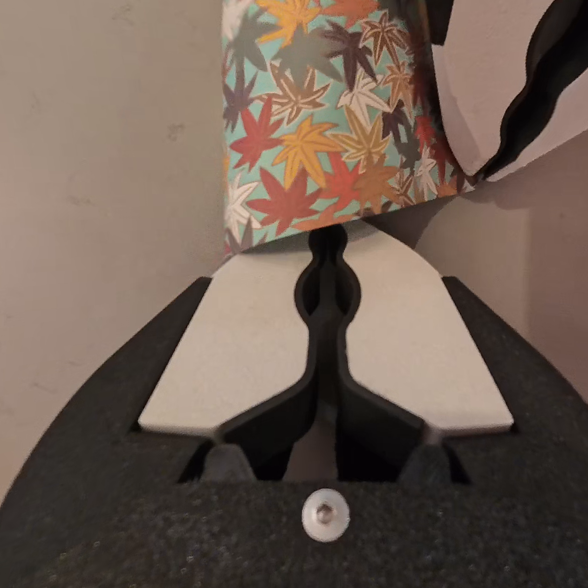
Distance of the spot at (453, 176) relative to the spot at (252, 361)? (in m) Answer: 0.099 m.
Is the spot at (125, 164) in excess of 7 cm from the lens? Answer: Yes.
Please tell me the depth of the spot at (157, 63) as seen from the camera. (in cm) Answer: 15.3 cm.
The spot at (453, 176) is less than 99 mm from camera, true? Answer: No.
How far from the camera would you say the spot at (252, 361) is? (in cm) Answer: 7.7 cm.
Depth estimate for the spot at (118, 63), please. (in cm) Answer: 15.5 cm.
